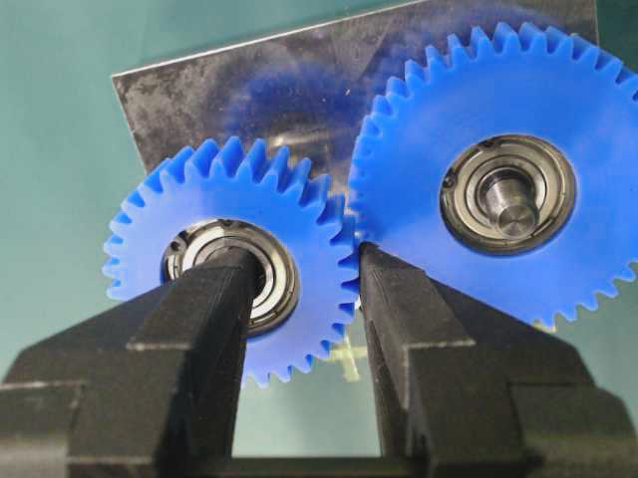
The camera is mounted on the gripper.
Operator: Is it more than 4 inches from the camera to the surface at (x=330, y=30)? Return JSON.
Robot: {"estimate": true}
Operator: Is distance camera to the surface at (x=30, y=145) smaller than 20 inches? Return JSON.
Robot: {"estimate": true}
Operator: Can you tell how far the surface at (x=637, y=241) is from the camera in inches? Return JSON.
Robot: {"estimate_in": 6.6}
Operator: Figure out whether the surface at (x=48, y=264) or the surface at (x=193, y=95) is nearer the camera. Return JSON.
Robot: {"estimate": "surface at (x=193, y=95)"}
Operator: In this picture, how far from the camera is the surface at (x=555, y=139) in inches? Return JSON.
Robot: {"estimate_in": 6.2}
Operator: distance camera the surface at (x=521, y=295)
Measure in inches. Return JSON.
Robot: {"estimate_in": 7.0}
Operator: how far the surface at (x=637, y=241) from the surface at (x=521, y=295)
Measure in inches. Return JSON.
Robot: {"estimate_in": 1.3}
